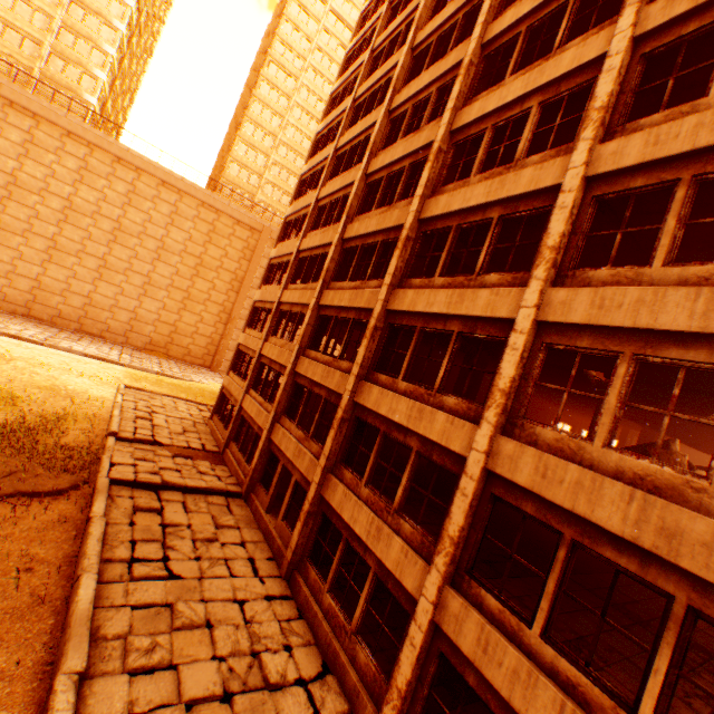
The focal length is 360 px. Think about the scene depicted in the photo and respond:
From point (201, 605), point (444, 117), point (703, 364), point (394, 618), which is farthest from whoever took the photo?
point (444, 117)

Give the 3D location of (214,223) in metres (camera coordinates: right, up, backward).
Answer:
(-15.94, 14.94, -40.00)

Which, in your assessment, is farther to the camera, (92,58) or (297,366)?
(92,58)

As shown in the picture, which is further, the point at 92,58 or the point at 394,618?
the point at 92,58

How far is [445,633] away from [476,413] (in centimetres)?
411

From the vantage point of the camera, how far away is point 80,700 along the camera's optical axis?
5.89m

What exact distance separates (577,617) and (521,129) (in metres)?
12.6

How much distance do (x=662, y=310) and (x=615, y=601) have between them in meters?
8.07

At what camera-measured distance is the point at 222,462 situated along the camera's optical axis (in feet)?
59.9

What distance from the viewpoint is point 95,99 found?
40125 millimetres

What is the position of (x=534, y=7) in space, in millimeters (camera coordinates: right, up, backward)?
(4922, 9674, -9875)

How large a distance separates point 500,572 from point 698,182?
8.48 m

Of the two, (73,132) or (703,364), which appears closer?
(703,364)

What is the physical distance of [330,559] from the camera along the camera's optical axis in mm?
12047

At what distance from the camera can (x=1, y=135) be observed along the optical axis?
30.5 meters

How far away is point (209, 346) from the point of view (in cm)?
4169

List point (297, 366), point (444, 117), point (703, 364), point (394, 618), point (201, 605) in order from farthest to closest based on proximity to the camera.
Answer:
1. point (297, 366)
2. point (444, 117)
3. point (394, 618)
4. point (201, 605)
5. point (703, 364)

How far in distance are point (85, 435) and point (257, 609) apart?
12607 mm

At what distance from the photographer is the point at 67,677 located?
6.03 m

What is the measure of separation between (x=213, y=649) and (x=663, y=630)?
808cm

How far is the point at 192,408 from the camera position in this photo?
84.8ft

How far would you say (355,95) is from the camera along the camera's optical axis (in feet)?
65.6

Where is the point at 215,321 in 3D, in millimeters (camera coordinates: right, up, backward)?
(-16467, 4101, -41656)
